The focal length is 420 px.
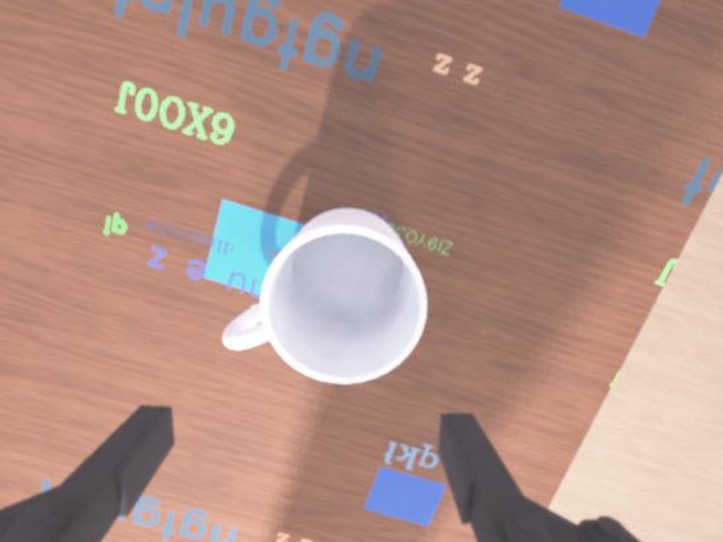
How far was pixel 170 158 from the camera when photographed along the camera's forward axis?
0.885 ft

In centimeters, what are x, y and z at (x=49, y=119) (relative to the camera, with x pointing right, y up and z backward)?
(-19.7, 9.6, -26.3)

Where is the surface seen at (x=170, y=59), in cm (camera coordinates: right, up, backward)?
(-11.6, 12.9, -25.6)

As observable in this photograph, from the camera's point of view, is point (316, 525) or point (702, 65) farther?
point (316, 525)

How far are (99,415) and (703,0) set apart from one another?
1.576 feet

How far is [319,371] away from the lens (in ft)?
0.703

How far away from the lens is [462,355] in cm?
30.5

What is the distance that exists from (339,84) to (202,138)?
0.093 metres

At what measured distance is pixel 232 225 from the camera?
281 mm

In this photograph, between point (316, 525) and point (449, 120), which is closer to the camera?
point (449, 120)

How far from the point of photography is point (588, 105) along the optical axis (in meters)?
0.266

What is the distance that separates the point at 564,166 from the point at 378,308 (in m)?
0.150

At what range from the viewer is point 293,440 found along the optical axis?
32.0 centimetres

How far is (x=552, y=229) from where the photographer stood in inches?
11.18

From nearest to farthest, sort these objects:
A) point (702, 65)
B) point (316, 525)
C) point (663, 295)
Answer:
1. point (702, 65)
2. point (316, 525)
3. point (663, 295)

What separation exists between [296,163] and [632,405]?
1.156 m

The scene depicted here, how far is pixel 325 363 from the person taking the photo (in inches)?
8.86
